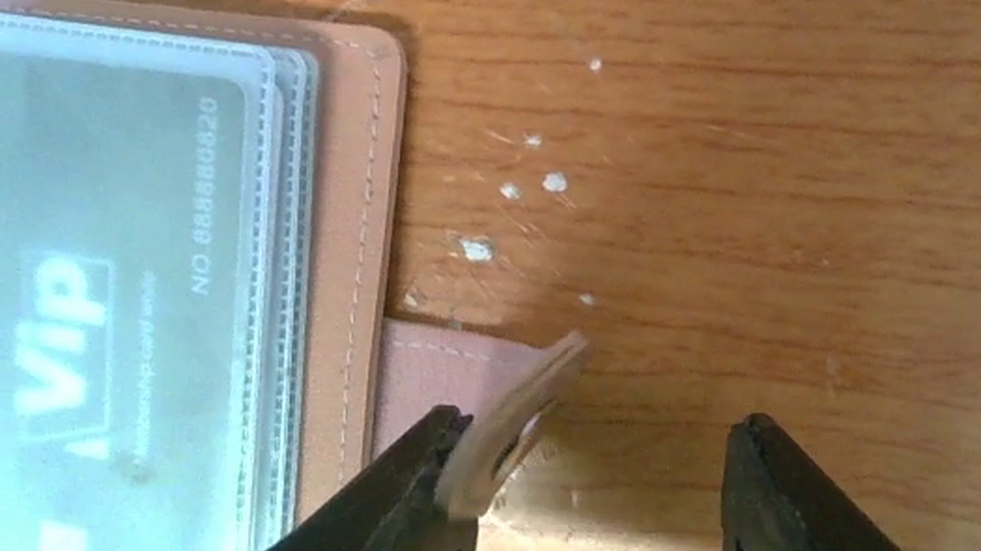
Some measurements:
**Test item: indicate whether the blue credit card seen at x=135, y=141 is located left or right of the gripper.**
left

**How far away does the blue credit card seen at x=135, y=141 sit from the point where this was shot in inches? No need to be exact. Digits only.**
4

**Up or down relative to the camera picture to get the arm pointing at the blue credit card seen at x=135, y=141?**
up

